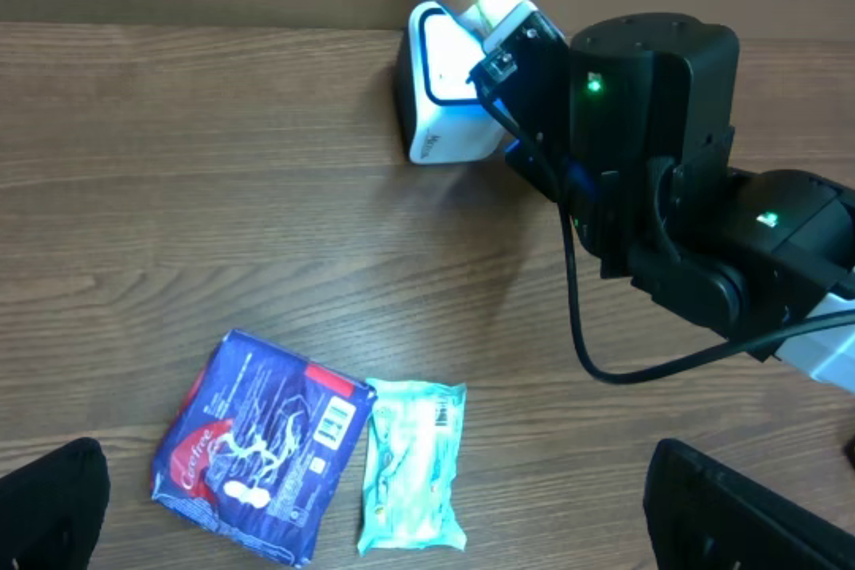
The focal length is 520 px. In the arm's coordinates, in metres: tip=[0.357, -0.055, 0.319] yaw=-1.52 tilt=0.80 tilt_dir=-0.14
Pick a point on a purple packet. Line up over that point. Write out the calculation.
Purple packet: pixel (258, 444)
Spot straight below the gripper: (290, 462)
Offset right in the picture ≈ -0.020 m
Offset up in the picture ≈ 0.012 m
Picture right, in the arm's axes = (cos(yaw), sin(yaw)) = (cos(-1.52), sin(-1.52)) = (0.051, -0.999)
Picture up, in the arm's axes = (-sin(yaw), cos(yaw)) = (0.999, 0.051)
Move = offset right × picture right + offset up × picture up = -0.020 × (0.051, -0.999) + 0.012 × (0.999, 0.051) = (0.011, 0.021) m
Goal = tip + move = (0.357, -0.055) + (0.011, 0.021) = (0.368, -0.034) m
Length of the move = √(0.011² + 0.021²) = 0.024 m
Lined up already (within 0.02 m)? 0.024 ≥ 0.02, so no
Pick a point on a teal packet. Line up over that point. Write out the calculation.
Teal packet: pixel (417, 420)
Spot straight below the gripper: (290, 462)
Offset right in the picture ≈ 0.099 m
Offset up in the picture ≈ 0.032 m
Picture right, in the arm's axes = (cos(yaw), sin(yaw)) = (cos(-1.52), sin(-1.52)) = (0.051, -0.999)
Picture up, in the arm's axes = (-sin(yaw), cos(yaw)) = (0.999, 0.051)
Move = offset right × picture right + offset up × picture up = 0.099 × (0.051, -0.999) + 0.032 × (0.999, 0.051) = (0.037, -0.097) m
Goal = tip + move = (0.357, -0.055) + (0.037, -0.097) = (0.394, -0.152) m
Length of the move = √(0.037² + (-0.097)²) = 0.104 m
Lined up already (within 0.02 m)? 0.104 ≥ 0.02, so no
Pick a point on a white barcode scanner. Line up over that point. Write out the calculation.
White barcode scanner: pixel (452, 133)
Spot straight below the gripper: (290, 462)
Offset right in the picture ≈ 0.129 m
Offset up in the picture ≈ 0.281 m
Picture right, in the arm's axes = (cos(yaw), sin(yaw)) = (cos(-1.52), sin(-1.52)) = (0.051, -0.999)
Picture up, in the arm's axes = (-sin(yaw), cos(yaw)) = (0.999, 0.051)
Move = offset right × picture right + offset up × picture up = 0.129 × (0.051, -0.999) + 0.281 × (0.999, 0.051) = (0.287, -0.115) m
Goal = tip + move = (0.357, -0.055) + (0.287, -0.115) = (0.644, -0.170) m
Length of the move = √(0.287² + (-0.115)²) = 0.309 m
Lined up already (within 0.02 m)? 0.309 ≥ 0.02, so no
